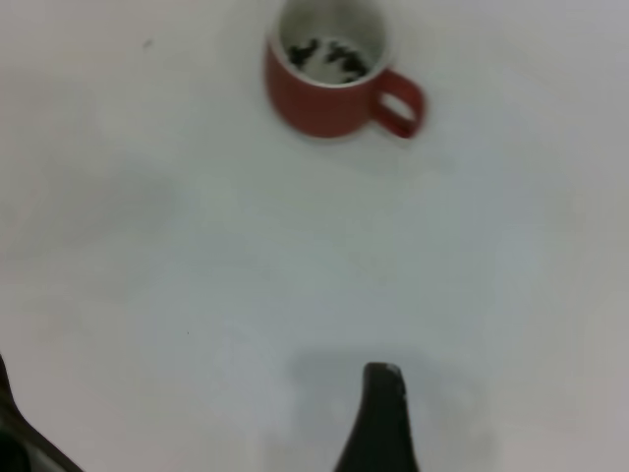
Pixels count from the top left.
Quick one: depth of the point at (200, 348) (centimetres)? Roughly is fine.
43 cm.
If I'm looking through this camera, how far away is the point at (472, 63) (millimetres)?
486 mm.
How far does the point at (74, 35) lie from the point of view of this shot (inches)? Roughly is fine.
18 in.
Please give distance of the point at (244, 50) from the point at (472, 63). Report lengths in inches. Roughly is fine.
7 in.
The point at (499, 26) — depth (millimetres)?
494 mm.
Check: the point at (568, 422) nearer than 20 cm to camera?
No.
